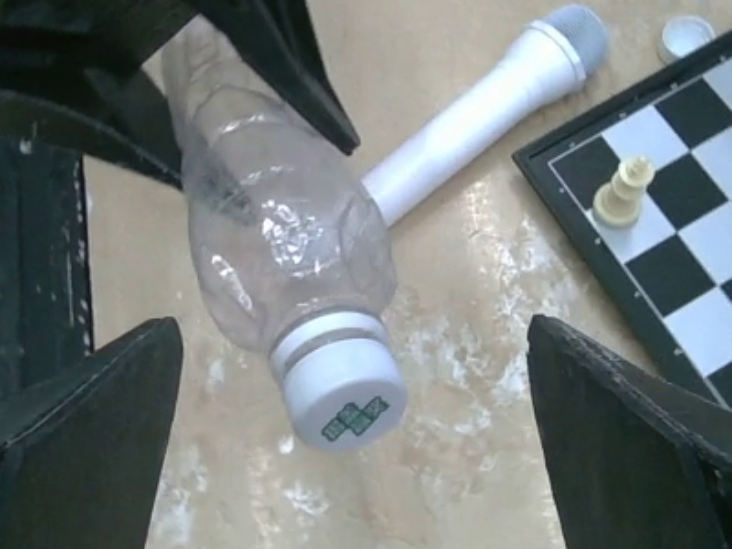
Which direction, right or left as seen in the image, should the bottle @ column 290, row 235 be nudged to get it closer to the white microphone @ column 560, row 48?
right
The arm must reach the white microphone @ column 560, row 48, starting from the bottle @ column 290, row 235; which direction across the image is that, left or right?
right
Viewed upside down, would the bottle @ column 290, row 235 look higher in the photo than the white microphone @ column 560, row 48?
yes
